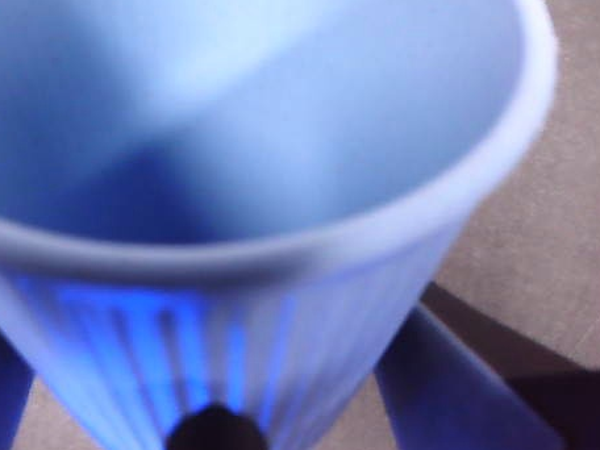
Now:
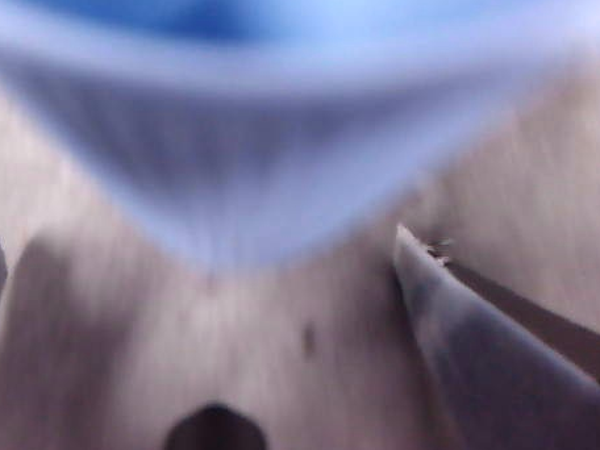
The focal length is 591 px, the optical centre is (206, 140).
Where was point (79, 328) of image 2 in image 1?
on the gripper
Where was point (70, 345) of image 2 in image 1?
on the gripper
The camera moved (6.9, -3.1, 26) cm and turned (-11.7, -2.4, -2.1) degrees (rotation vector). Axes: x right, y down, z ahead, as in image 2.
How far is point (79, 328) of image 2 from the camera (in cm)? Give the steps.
Same point in image 1: it moves with the camera, so can't triangulate
Depth ≈ 9.0 cm
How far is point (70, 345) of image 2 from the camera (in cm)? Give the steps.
Same point in image 1: it moves with the camera, so can't triangulate
Depth ≈ 8.5 cm
